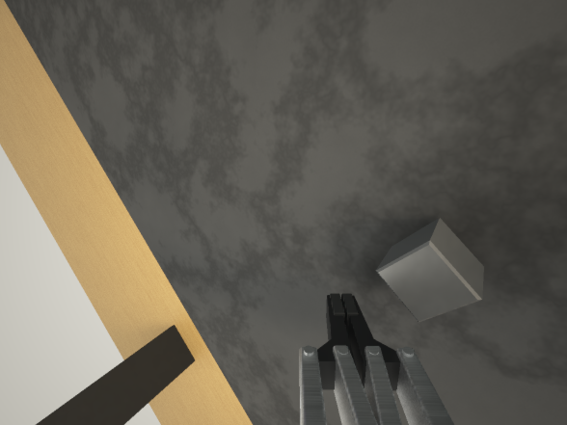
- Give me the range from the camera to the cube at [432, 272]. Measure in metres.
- 0.123 metres
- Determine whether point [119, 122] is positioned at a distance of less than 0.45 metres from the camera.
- Yes
